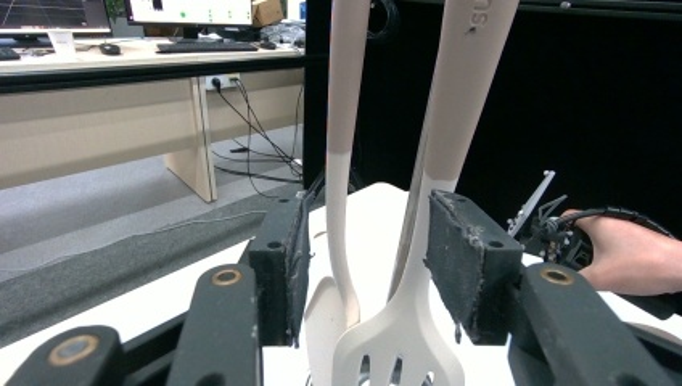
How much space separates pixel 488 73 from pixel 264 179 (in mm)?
2005

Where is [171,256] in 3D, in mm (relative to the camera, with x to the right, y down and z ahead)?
(-702, 262, 1445)

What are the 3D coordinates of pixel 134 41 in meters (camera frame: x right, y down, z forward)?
(-0.976, -0.722, 1.640)

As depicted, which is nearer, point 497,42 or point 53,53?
point 497,42

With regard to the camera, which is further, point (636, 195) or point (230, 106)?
point (230, 106)

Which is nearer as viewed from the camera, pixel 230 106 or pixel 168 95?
pixel 168 95

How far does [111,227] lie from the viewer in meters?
1.582

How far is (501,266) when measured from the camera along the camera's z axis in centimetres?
7.4

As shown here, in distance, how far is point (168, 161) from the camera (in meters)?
2.047

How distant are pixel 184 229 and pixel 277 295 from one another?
1.694 m

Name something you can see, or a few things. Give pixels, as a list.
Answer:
- slotted turner (419, 242)

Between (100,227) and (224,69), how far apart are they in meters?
1.024

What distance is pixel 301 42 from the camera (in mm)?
1865

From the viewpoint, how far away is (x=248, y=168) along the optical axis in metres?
2.166

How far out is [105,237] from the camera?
152.0 centimetres

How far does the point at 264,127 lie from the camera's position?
1.847 m

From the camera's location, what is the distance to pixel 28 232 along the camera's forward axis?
59.79 inches

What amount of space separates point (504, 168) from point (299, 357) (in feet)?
3.494
